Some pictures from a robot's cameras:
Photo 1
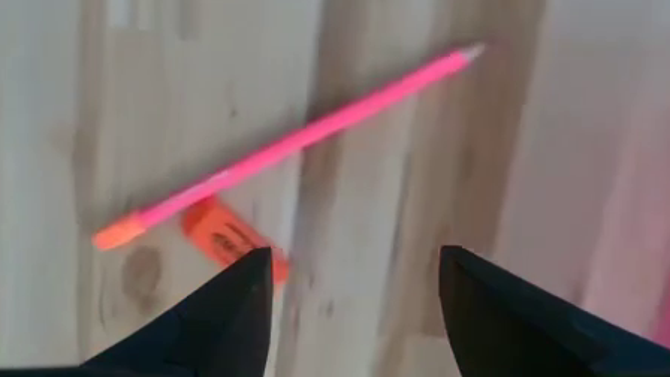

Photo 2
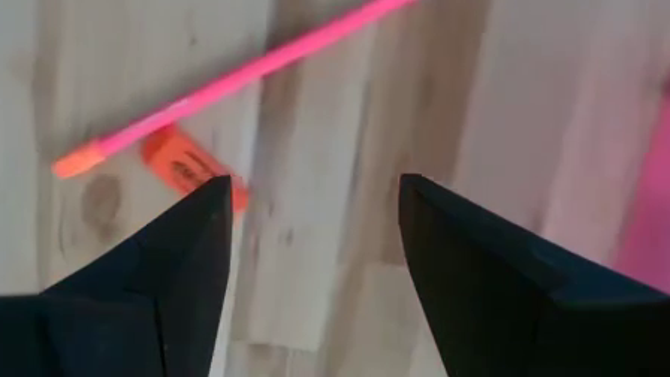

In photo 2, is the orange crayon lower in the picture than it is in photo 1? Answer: no
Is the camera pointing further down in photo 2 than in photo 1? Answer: yes
